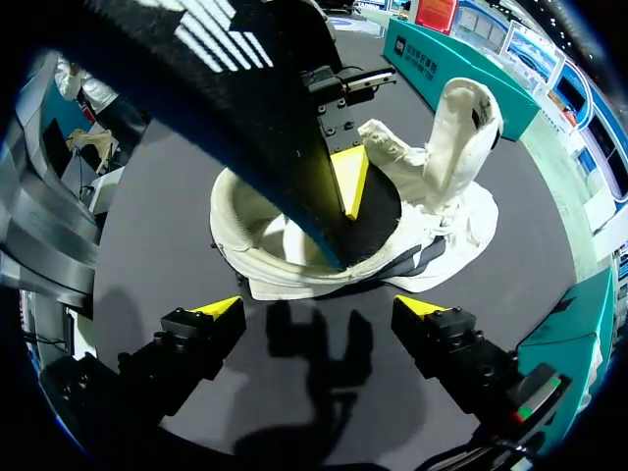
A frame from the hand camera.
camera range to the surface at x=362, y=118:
29.8 cm
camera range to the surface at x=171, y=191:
23.5 cm
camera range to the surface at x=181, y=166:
25.4 cm
